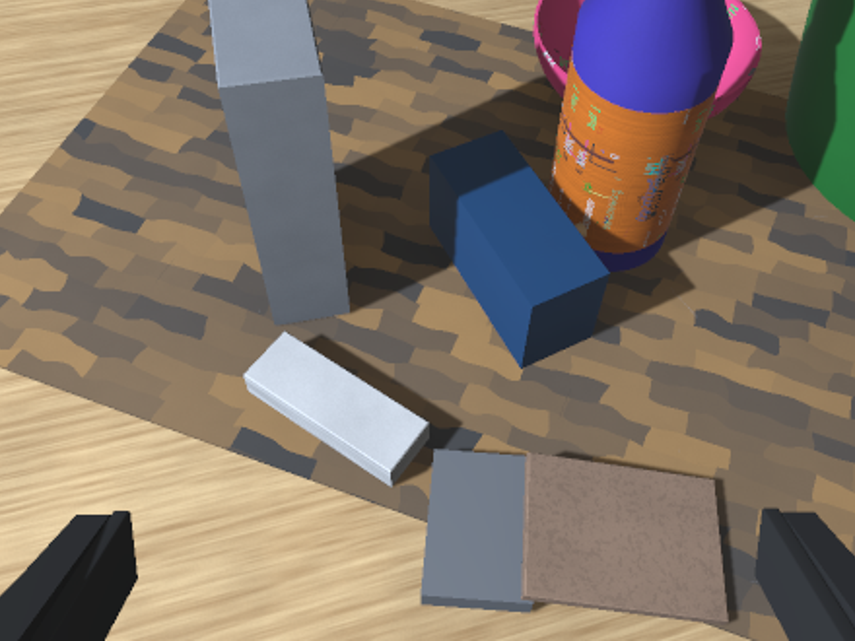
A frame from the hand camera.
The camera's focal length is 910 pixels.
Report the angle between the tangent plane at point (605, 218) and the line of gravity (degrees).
0°
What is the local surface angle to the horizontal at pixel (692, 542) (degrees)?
9°
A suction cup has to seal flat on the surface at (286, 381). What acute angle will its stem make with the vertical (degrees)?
0°
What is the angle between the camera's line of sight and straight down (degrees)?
33°
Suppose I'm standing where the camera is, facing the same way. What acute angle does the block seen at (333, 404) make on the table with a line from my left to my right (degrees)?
35°
